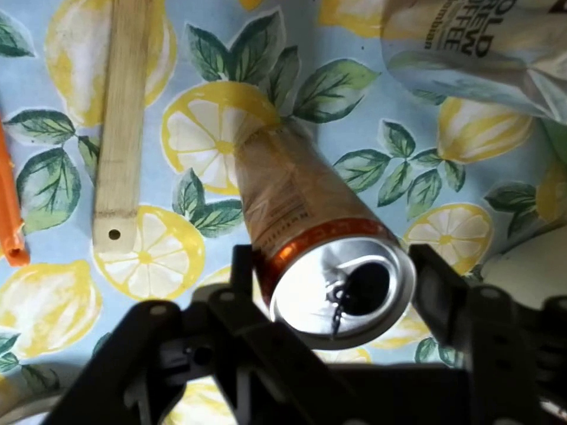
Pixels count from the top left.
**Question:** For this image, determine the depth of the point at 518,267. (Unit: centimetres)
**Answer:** 34.4cm from the camera.

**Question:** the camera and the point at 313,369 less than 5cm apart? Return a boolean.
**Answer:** False

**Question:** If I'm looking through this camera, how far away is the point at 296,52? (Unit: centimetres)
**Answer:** About 26.6cm from the camera.

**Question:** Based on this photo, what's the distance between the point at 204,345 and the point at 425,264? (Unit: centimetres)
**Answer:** My estimate is 8.2cm.

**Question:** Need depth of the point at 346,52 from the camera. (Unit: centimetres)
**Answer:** 27.4cm, roughly.

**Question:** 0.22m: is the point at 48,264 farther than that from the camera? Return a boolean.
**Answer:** True

